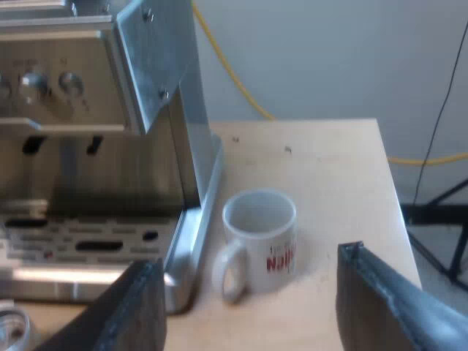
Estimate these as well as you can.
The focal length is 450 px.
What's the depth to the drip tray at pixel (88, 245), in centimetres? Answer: 52.5
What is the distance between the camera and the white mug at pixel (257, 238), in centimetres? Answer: 46.3
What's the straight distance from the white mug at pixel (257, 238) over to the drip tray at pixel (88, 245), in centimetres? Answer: 20.6
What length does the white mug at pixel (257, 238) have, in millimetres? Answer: 118
